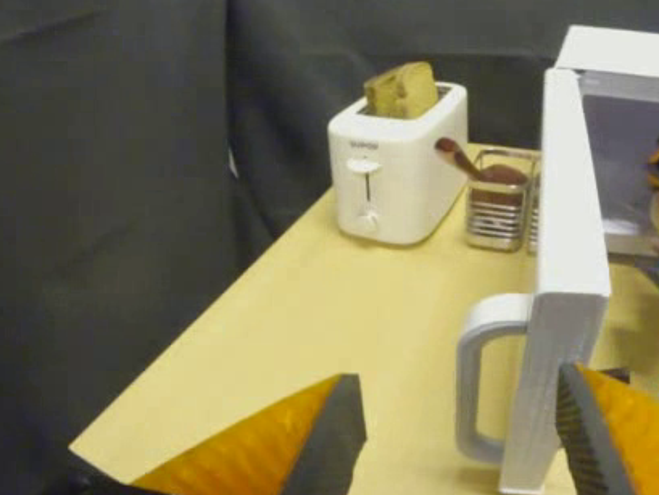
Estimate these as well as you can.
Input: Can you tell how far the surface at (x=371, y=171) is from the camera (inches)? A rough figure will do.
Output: About 23 in from the camera.
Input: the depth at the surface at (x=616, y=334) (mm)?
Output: The surface at (x=616, y=334) sits about 449 mm away.
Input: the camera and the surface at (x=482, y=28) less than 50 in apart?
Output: yes
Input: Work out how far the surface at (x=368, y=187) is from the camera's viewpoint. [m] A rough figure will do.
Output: Roughly 0.61 m from the viewpoint.
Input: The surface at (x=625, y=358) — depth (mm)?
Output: Roughly 420 mm.
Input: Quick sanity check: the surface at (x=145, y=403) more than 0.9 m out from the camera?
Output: no
